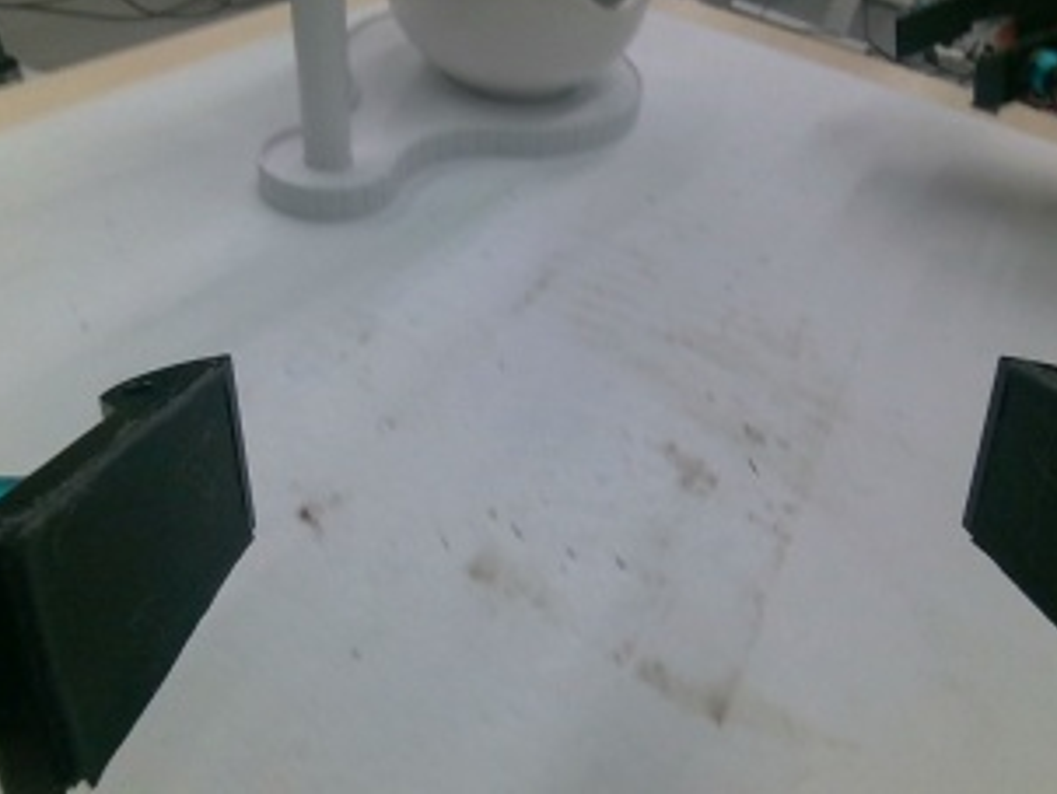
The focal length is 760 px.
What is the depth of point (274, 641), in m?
0.183
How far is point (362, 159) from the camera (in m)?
0.328
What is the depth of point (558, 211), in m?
0.344
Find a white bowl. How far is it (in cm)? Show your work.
Location: (498, 19)
Edges: (400, 26), (638, 26)
Span in the image = 638 - 400 = 238 px
Actual span ≈ 11.5 cm
Depth = focal length × actual span / span in the image = 760 × 11.5 / 238 = 36.7 cm
